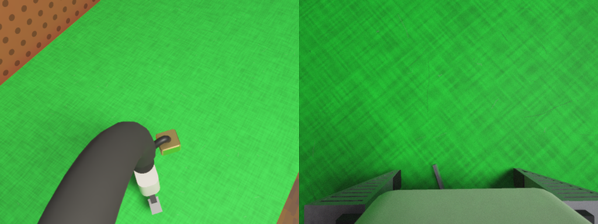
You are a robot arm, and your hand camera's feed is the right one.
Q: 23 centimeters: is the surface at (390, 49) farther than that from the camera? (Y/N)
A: N
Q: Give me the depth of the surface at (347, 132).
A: 14.7 centimeters
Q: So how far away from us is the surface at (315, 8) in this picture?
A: 16.1 centimeters
